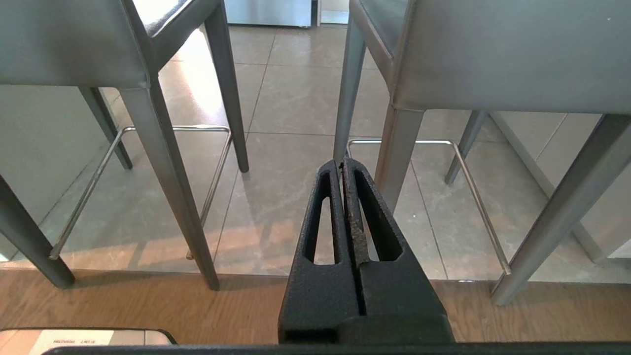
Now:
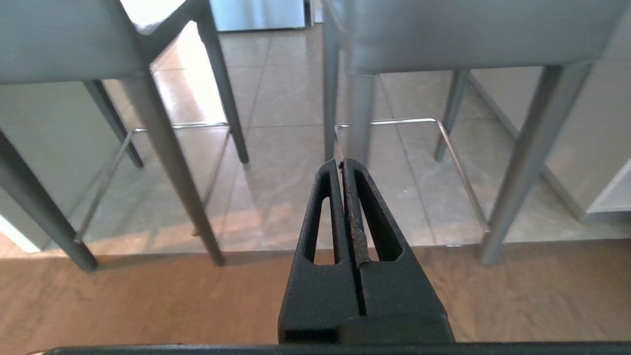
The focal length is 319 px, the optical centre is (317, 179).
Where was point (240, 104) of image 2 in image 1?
[240, 105]
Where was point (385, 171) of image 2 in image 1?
hidden
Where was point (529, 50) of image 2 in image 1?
[603, 97]
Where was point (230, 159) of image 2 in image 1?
[228, 167]
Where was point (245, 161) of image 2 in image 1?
[245, 171]
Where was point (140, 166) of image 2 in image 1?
[128, 168]
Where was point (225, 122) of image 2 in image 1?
[226, 128]
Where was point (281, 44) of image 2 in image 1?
[285, 43]
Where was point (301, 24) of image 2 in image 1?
[307, 24]
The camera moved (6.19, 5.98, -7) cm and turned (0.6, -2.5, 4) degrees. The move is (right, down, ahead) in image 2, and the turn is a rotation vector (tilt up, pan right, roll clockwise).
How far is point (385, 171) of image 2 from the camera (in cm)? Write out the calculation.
In image 1: hidden, so can't triangulate
Estimated depth ≈ 107.6 cm
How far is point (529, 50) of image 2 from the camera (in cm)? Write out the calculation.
In image 1: (603, 97)
Lens distortion: small
Without the rotation = (603, 97) rotated by (-0.6, 2.5, -4) degrees = (622, 76)
Disparity in x = 622 - 529 = 93 px
Pixels from centre = 622 - 317 = 305 px
Depth = (focal length · move right - pixels from centre · move ahead) / disparity = (319 · 6.19 - 305 · (-7)) / 93 = (1974.61 - (-2135)) / 93 = 4109.61 / 93 = 44.2 cm
